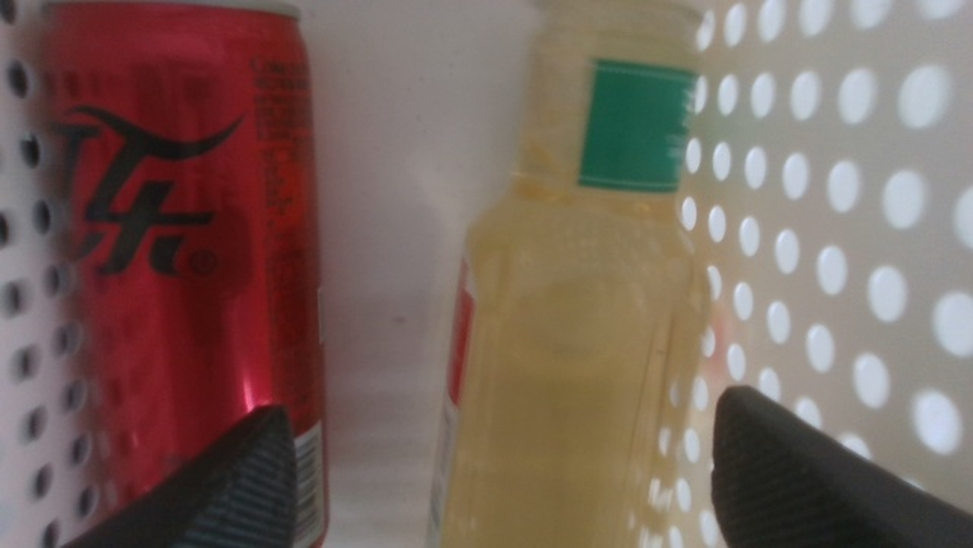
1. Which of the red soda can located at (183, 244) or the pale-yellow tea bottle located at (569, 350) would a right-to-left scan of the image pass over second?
The red soda can
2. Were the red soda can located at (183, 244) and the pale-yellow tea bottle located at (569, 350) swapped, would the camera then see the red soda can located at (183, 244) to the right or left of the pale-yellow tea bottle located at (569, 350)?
Right
